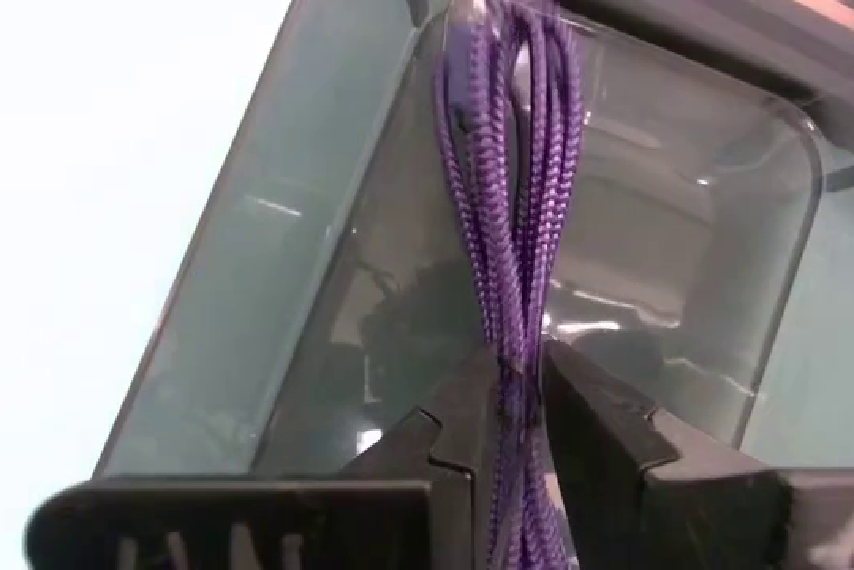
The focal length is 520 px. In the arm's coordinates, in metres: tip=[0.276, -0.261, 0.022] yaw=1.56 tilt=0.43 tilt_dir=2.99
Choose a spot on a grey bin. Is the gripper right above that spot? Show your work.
Grey bin: pixel (317, 330)
Going straight down, the gripper lands at: (529, 372)
Error right in the picture ≈ -0.050 m
Error up in the picture ≈ 0.008 m
Picture right, in the arm's axes = (cos(yaw), sin(yaw)) = (cos(1.56), sin(1.56)) = (0.011, 1.000)
Picture up, in the arm's axes = (-sin(yaw), cos(yaw)) = (-1.000, 0.011)
Move = error right × picture right + error up × picture up = -0.050 × (0.011, 1.000) + 0.008 × (-1.000, 0.011) = (-0.009, -0.050) m
New position = tip + move = (0.276, -0.261) + (-0.009, -0.050) = (0.267, -0.311) m
Distance to move = √((-0.009)² + (-0.050)²) = 0.051 m
Lined up (within 0.02 m)? 0.051 ≥ 0.02, so no
